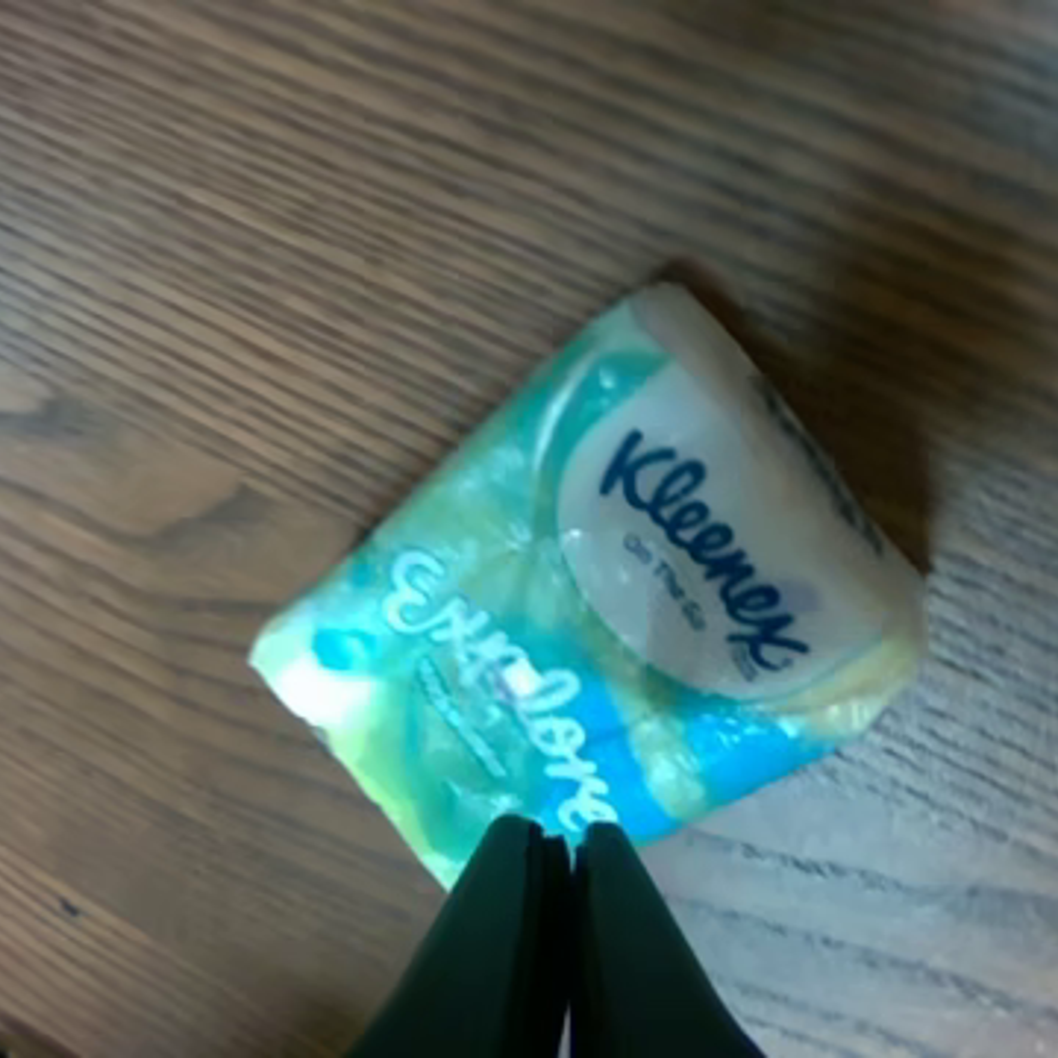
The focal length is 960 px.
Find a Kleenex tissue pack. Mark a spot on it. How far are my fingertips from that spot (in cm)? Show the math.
Where the fingertips would meet: at (546, 869), depth ≈ 9.5 cm
Kleenex tissue pack: at (598, 621), depth ≈ 10.4 cm
Forward = object depth − fingertip depth = 10.4 − 9.5 = 0.9 cm
Right of the fingertips ≈ 0.5 cm
Down from the fingertips ≈ -2.4 cm
Distance = √(forward² + right² + down²) = √(0.9² + 0.5² + (-2.4)²) = 2.6 cm
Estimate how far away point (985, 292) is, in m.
0.11
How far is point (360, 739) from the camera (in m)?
0.12
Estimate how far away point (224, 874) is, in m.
0.19
